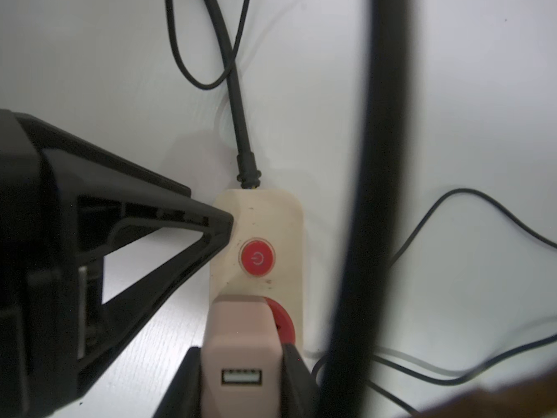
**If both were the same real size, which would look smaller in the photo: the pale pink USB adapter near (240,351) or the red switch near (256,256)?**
the red switch

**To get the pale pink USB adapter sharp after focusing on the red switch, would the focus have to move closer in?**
yes

